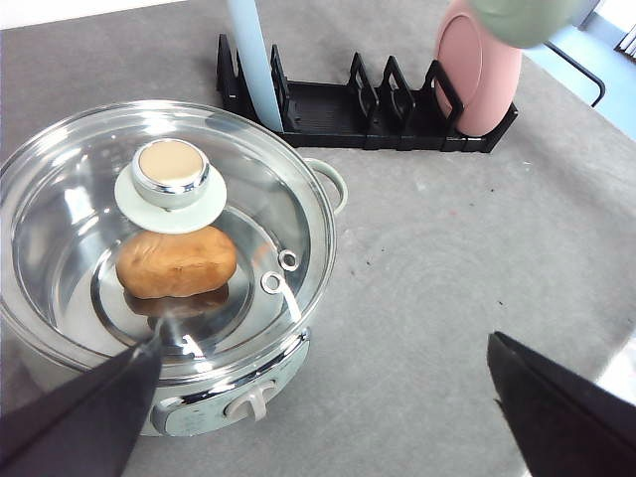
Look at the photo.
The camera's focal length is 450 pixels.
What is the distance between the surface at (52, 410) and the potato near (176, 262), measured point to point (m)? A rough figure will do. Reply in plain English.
Looks like 0.29 m.

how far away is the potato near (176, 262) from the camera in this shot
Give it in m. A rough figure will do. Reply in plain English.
Roughly 0.36 m from the viewpoint.

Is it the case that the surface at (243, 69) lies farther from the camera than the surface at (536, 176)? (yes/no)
no

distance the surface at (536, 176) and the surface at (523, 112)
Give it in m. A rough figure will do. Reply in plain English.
That's roughly 0.16 m.

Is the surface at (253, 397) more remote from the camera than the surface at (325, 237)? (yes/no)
no

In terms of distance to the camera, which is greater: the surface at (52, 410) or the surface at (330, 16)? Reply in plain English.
My answer is the surface at (330, 16).

